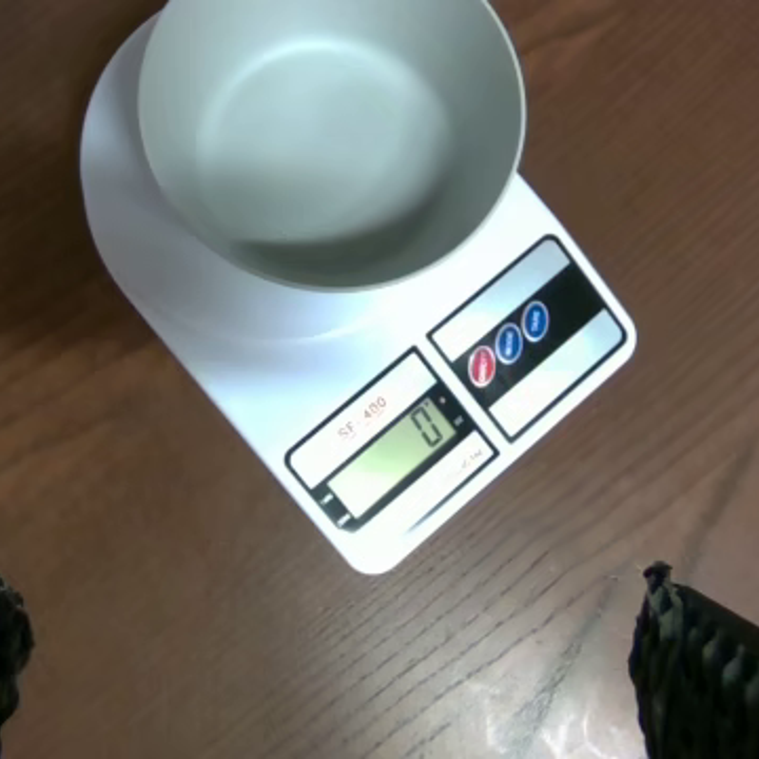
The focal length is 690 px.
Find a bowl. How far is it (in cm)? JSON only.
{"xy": [327, 131], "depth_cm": 25.3}
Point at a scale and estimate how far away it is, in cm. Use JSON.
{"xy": [374, 401], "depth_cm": 26.5}
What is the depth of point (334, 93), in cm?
25.4
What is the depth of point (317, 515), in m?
0.261
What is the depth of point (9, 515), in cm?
26.9
